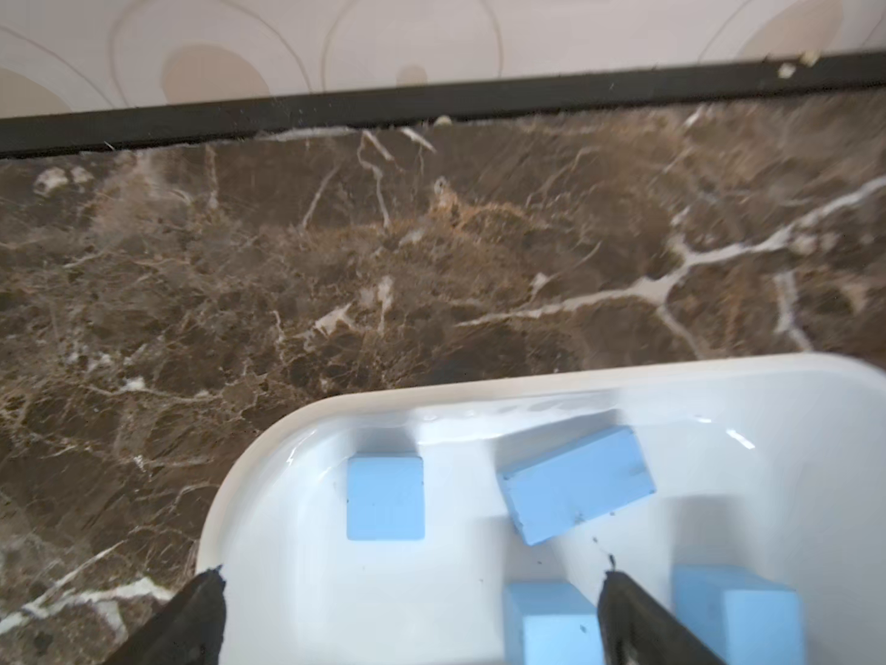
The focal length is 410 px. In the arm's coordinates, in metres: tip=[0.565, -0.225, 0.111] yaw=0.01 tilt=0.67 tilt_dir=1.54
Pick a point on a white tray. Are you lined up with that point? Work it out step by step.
White tray: at (274, 436)
Going straight down, the gripper lands at: (406, 540)
Offset right in the picture: about -0.042 m
Offset up in the picture: about 0.034 m
Picture right, in the arm's axes = (cos(yaw), sin(yaw)) = (cos(0.01), sin(0.01)) = (1.000, 0.010)
Picture up, in the arm's axes = (-sin(yaw), cos(yaw)) = (-0.010, 1.000)
Move = offset right * picture right + offset up * picture up = -0.042 * (1.000, 0.010) + 0.034 * (-0.010, 1.000) = (-0.042, 0.034) m
Goal = tip + move = (0.565, -0.225) + (-0.042, 0.034) = (0.523, -0.191) m
Distance to move = sqrt((-0.042)^2 + 0.034^2) = 0.054 m
Lined up (within 0.02 m)? 0.054 >= 0.02, so no
